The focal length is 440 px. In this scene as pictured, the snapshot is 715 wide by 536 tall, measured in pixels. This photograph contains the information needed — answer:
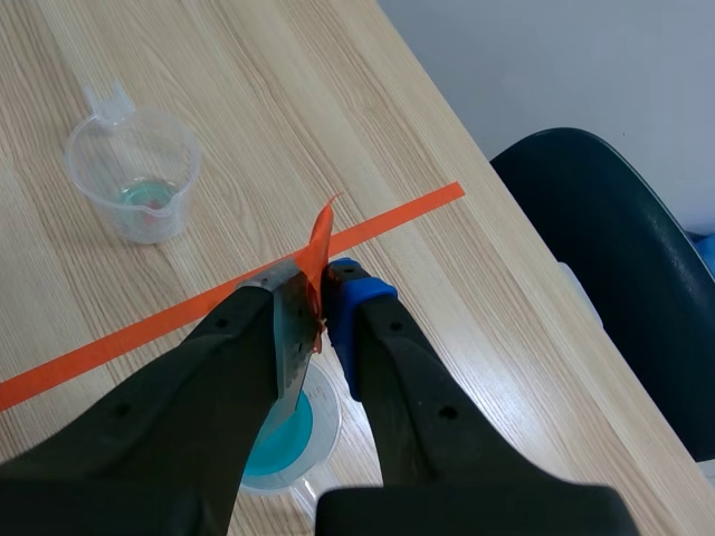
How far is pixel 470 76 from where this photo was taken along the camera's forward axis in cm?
104.4

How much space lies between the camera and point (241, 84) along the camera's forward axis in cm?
48.3

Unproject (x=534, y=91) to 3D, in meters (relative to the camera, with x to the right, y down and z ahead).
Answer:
(0.421, -0.431, 1.069)

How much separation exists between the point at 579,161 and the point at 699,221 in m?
1.39

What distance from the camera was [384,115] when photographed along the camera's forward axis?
1.744 ft

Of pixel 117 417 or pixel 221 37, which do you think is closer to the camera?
pixel 117 417

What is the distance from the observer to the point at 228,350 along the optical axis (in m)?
0.08

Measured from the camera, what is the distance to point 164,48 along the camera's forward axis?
0.47m

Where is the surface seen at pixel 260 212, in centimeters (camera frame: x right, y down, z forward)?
(-10.2, -5.3, 43.5)

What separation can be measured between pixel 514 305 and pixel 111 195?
1.394ft

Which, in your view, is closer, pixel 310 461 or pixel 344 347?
pixel 344 347

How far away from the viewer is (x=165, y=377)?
71 mm

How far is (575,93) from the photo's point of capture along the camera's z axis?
41.90 inches

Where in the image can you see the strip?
(323, 248)

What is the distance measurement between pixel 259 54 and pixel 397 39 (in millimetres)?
194

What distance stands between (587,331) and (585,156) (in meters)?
0.21

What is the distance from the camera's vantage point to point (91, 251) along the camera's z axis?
1.222 ft
